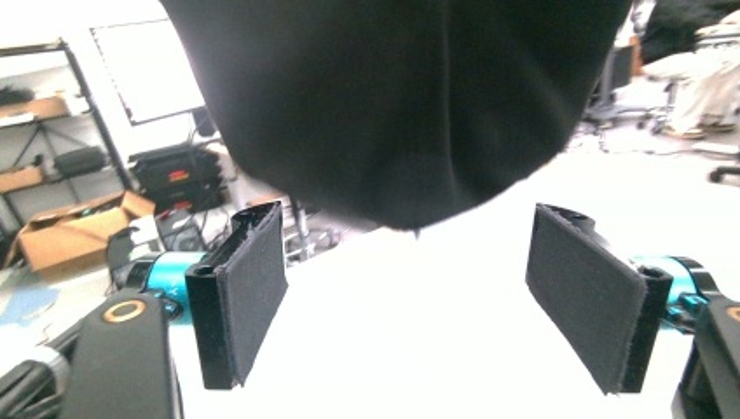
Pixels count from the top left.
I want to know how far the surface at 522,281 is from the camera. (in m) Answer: 0.467 meters
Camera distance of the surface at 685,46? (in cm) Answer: 280.0 centimeters
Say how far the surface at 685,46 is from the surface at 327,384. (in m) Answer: 3.679 meters
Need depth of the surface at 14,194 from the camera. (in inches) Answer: 95.3 inches
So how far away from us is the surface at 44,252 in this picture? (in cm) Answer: 207.9 centimeters
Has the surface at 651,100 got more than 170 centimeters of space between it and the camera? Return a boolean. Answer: True
